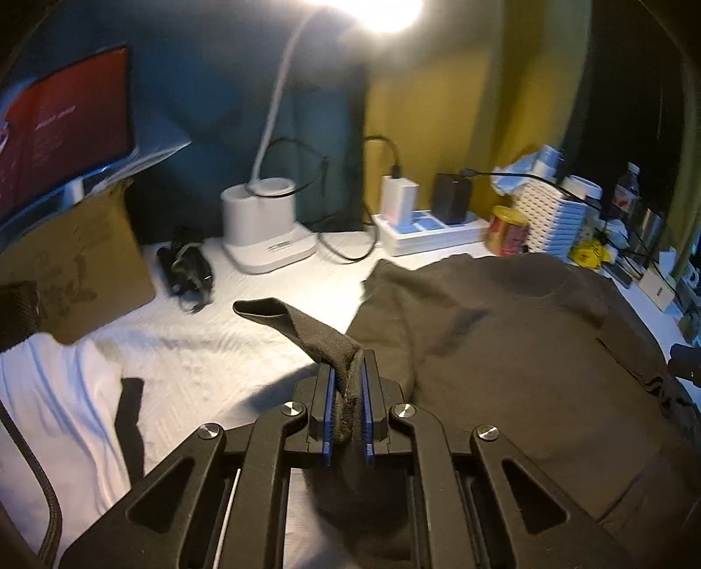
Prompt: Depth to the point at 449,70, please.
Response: 220 mm

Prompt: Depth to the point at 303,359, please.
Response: 200 mm

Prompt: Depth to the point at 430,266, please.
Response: 287 mm

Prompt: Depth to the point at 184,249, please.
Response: 258 mm

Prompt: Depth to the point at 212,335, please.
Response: 205 mm

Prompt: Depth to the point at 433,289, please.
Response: 232 mm

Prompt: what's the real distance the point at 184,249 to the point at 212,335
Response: 120 mm

